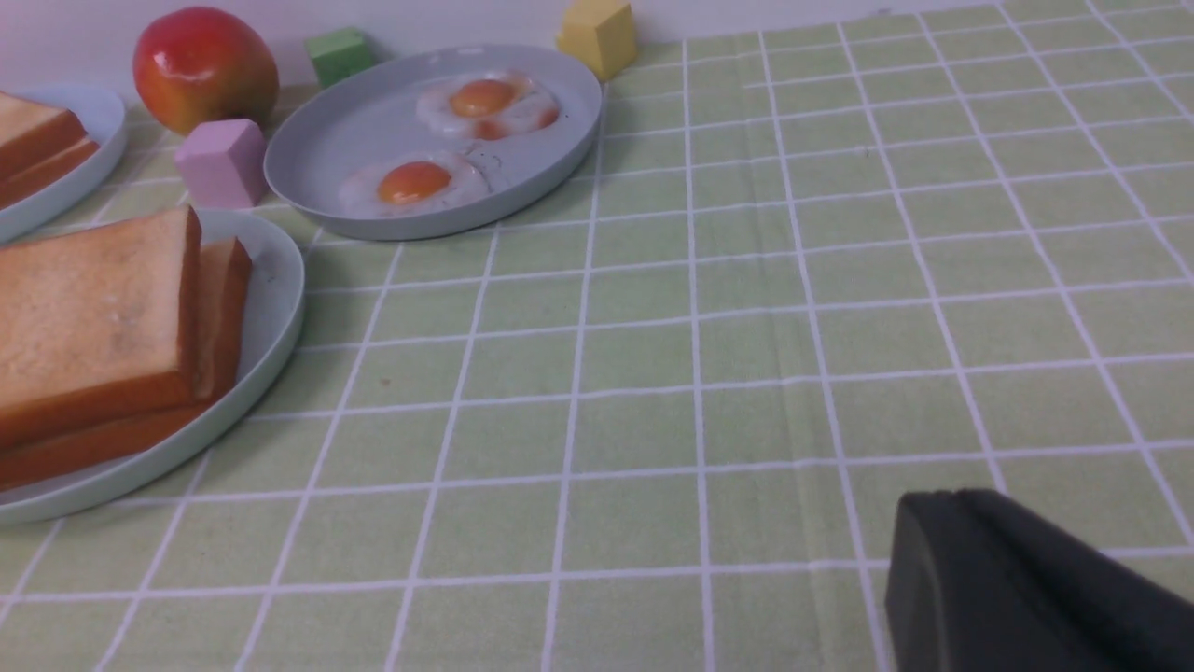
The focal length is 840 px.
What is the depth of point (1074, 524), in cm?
25.9
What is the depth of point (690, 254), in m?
0.38
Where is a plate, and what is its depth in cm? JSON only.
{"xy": [354, 129], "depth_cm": 50.8}
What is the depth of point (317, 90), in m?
0.56
